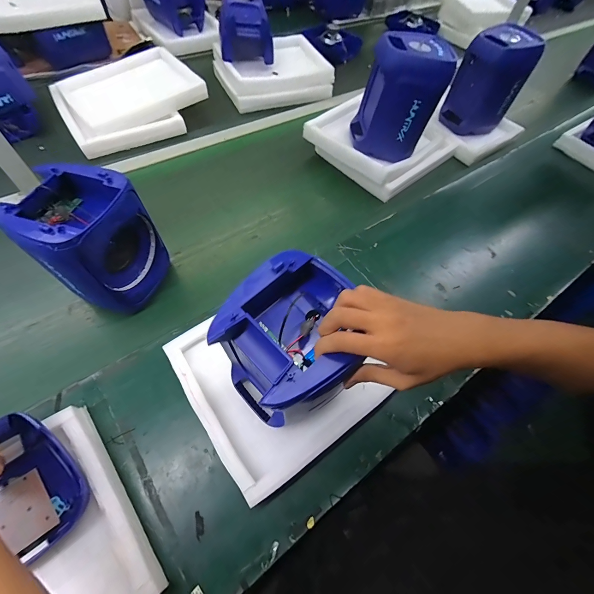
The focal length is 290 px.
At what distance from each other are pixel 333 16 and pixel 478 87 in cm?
111.7

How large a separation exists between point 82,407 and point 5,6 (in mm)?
1318

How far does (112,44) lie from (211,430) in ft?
5.123

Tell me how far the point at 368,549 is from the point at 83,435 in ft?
1.354

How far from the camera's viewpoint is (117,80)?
909 millimetres

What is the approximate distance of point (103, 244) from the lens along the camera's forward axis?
0.466 meters

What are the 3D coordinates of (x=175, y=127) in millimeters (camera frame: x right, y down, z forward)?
(-363, -510, 882)

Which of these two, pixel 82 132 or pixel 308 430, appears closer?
pixel 308 430

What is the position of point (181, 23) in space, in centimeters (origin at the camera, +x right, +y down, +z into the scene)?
(-47.9, -113.7, 122.4)

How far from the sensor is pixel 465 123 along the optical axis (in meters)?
0.999

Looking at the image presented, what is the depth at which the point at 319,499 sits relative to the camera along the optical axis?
0.451 metres

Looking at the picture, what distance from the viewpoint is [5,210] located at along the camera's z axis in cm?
42.7

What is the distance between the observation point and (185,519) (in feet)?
1.396

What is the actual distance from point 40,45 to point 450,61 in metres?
1.261

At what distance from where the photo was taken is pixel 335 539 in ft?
1.346

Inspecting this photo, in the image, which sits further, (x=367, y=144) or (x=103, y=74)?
(x=103, y=74)

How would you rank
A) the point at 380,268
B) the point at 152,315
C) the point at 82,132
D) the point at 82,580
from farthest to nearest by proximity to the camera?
1. the point at 82,132
2. the point at 380,268
3. the point at 152,315
4. the point at 82,580

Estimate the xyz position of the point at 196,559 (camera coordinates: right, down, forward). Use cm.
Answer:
(-13.8, 36.1, 40.4)

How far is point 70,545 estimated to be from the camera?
39.0cm

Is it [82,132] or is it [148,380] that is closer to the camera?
[148,380]

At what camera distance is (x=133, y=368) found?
20.49 inches

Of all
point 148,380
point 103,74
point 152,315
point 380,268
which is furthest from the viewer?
point 103,74

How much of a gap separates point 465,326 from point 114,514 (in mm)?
499
